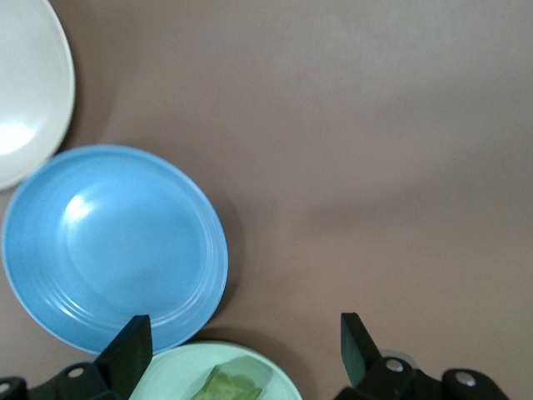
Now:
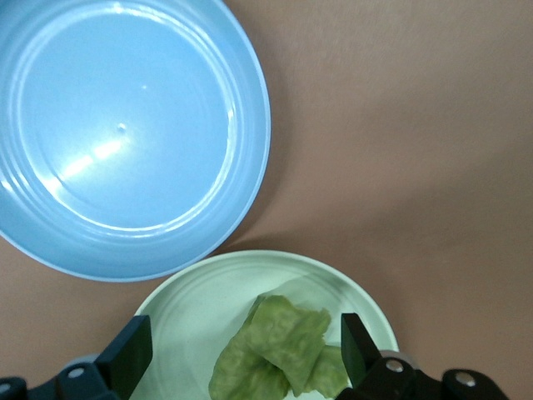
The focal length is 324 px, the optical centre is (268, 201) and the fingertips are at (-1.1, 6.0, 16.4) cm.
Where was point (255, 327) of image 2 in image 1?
[208, 394]
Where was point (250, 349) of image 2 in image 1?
out of view
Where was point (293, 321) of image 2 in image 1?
[232, 395]
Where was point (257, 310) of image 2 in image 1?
[211, 382]
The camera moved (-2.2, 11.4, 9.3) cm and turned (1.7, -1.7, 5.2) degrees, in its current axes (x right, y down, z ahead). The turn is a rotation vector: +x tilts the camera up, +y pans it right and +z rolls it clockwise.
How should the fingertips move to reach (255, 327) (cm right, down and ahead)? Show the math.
Same point in image 1: (208, 394)
Lens distortion: small
Without the rotation = (208, 394) rotated by (-1.7, 1.7, -5.2) degrees = (235, 411)
Parallax in y = 411 - 327 = 84 px
Pixels from centre = 411 - 201 = 210 px
Depth = (focal length * move down - pixels from centre * move ahead) / parallax = (324 * 11.4 - 210 * 9.3) / 84 = (3693.6 - 1953) / 84 = 1740.6 / 84 = 20.7 cm
Right of the camera = (x - centre x) * depth / focal length = (255 - 268) * 20.7 / 324 = -0.8 cm
Down from the camera = (y - centre y) * depth / focal length = (327 - 201) * 20.7 / 324 = 8.0 cm
Offset = (right, down, depth) - fingertips = (-0.8, 8.0, 20.7) - (-1.1, 6.0, 16.4) = (0.3, 2.0, 4.3) cm
Would the fingertips close on that exact spot? no
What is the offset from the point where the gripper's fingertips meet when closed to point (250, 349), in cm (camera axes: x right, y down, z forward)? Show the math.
Same point in image 1: out of view, so can't triangulate
Depth: about 20.7 cm
Right of the camera: about -1.2 cm
Down from the camera: about 9.6 cm
Offset = (right, down, depth) - fingertips = (-1.2, 9.6, 20.7) - (-1.1, 6.0, 16.4) = (-0.1, 3.6, 4.3) cm
Would the fingertips close on that exact spot? no
